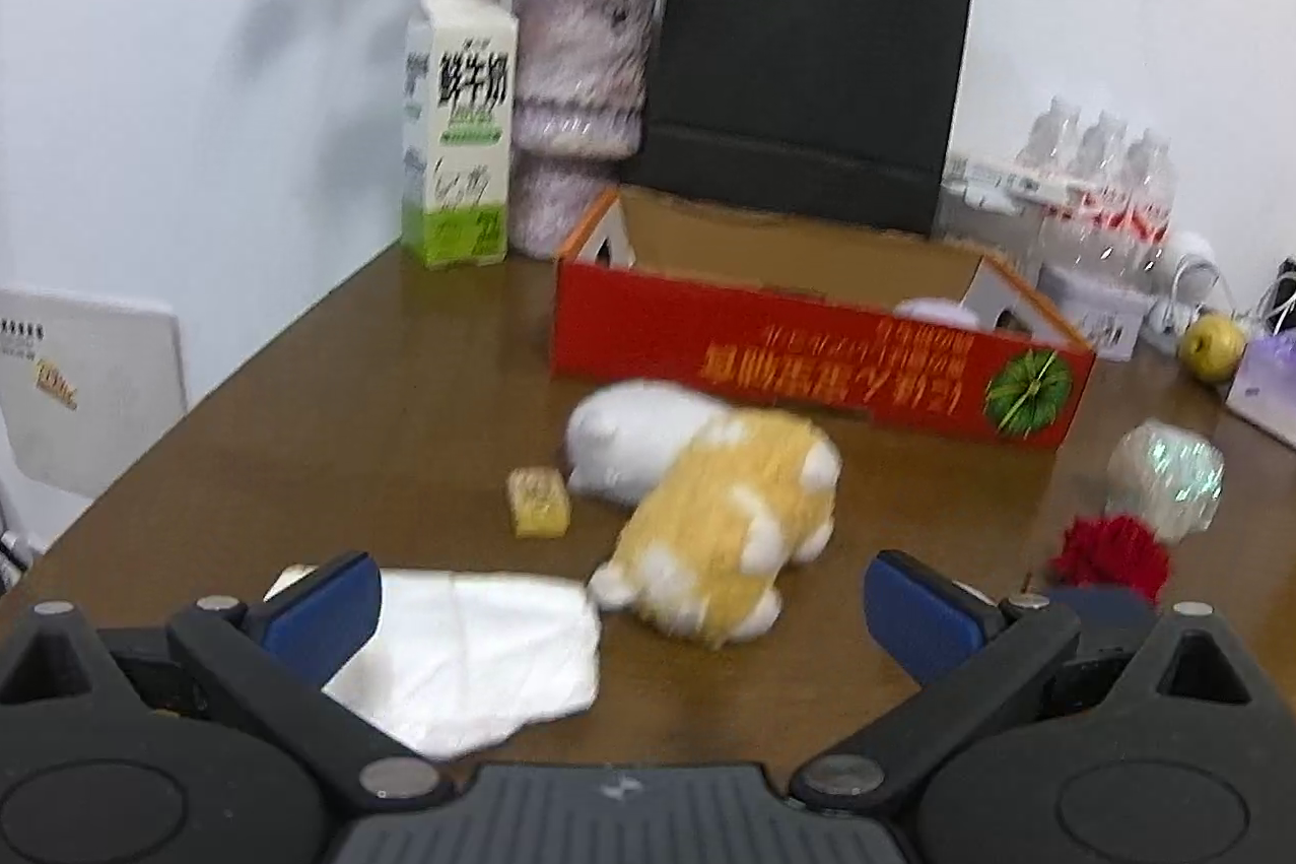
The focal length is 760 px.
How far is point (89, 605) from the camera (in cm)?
21.9
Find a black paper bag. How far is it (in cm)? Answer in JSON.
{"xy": [805, 71], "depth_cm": 57.4}
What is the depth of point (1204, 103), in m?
0.623
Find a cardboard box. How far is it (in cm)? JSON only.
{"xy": [737, 305], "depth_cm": 40.7}
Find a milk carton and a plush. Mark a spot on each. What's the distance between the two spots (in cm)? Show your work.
Milk carton: at (461, 35), depth ≈ 53.4 cm
Plush: at (748, 497), depth ≈ 25.1 cm
Offset across the image ≈ 34.5 cm
Depth offset = 53.4 - 25.1 = 28.3 cm
Total distance = sqrt(offset across the image^2 + depth offset^2) = sqrt(34.5^2 + 28.3^2) = 44.6 cm
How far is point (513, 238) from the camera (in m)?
0.657
